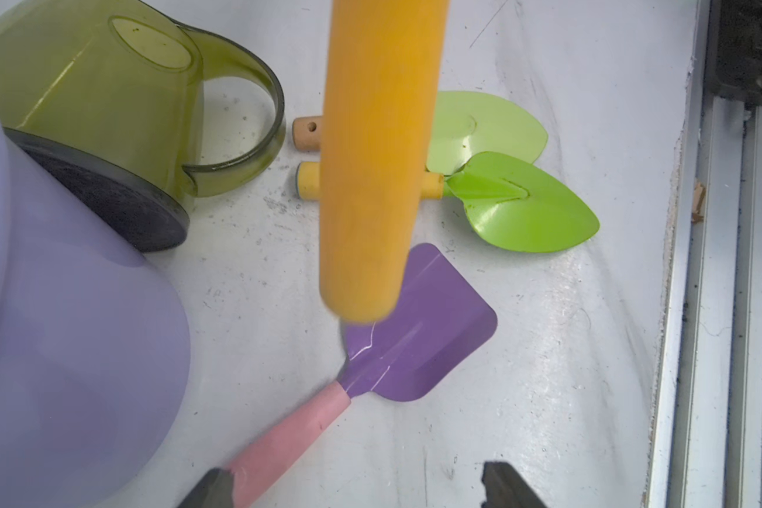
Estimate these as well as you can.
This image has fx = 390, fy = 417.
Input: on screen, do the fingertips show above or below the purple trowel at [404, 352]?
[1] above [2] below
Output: 2
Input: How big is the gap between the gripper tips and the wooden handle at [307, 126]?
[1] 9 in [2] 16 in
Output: 1
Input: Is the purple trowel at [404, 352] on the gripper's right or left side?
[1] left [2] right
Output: 2
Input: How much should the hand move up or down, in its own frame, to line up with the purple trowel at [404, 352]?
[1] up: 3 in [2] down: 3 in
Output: 2
